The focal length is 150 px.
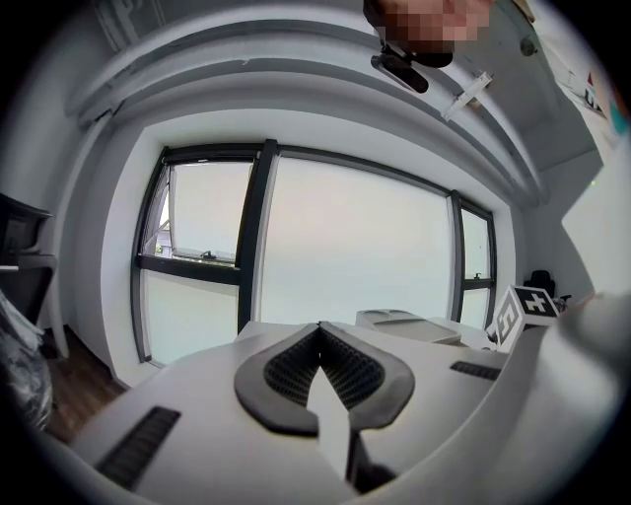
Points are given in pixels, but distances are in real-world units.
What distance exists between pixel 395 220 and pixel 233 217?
1157mm

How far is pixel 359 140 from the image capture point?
78.8 cm

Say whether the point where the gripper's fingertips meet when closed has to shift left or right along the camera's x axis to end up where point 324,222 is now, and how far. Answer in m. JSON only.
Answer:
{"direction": "right", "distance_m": 0.043}

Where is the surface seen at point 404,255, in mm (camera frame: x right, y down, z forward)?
(643, 29, 999)

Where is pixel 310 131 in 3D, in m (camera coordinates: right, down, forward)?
(-0.040, -0.728, 0.756)

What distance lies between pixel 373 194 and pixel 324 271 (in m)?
0.654

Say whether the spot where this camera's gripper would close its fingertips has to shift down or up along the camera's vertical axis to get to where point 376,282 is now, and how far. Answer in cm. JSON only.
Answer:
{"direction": "down", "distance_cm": 15.1}

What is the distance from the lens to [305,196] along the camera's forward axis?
92.5 cm

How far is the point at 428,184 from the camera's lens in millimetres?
1045

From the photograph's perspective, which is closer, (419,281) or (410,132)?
(410,132)

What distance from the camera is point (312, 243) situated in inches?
35.60

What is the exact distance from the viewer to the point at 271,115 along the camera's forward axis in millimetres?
635

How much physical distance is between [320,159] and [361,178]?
322 mm

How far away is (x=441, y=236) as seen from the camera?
3.547ft

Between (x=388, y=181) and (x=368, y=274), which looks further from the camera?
(x=388, y=181)

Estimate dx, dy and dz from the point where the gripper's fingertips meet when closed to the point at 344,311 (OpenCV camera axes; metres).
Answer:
(0.167, 0.321, 0.785)

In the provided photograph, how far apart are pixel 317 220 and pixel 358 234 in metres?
0.280

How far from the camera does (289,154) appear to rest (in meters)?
0.917

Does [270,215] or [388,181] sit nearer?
[270,215]

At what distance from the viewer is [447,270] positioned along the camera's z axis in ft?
3.489

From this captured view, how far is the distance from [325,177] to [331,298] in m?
0.807

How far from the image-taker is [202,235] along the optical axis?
90.3cm

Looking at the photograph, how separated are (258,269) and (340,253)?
0.501 m

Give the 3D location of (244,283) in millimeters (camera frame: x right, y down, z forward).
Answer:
(-389, 169, 743)

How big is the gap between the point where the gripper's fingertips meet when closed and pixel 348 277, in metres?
0.838
